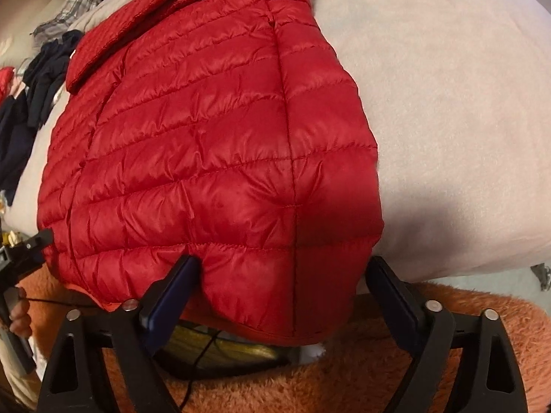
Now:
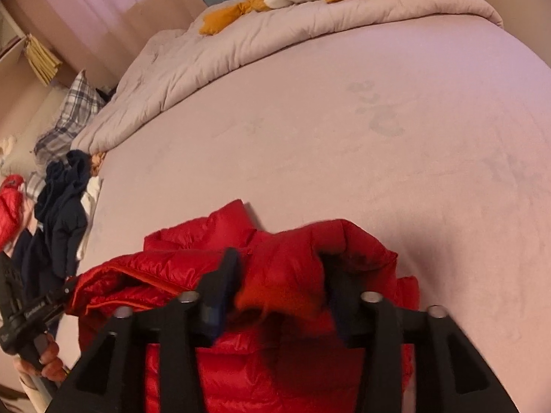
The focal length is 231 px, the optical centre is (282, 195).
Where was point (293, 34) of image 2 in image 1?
out of view
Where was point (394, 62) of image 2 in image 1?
out of view
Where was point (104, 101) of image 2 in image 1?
[103, 2]
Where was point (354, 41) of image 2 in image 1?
out of view
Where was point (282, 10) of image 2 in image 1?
out of view
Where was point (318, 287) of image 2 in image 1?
on the gripper
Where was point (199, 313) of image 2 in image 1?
on the gripper
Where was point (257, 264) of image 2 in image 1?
on the gripper
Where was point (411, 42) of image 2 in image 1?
out of view
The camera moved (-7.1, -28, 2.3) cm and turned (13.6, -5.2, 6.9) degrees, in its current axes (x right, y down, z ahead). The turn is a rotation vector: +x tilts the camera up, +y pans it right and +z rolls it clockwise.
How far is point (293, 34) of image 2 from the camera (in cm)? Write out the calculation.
Same point in image 1: out of view, so can't triangulate
Depth by eye ≈ 45.2 cm
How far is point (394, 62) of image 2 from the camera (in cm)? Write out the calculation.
Same point in image 1: out of view, so can't triangulate
Depth by eye ≈ 32.2 cm
